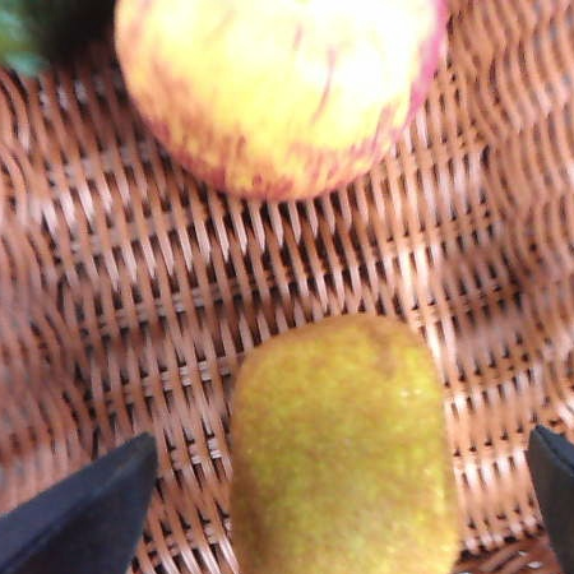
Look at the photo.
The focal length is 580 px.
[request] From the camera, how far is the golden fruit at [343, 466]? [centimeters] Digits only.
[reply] 11.7
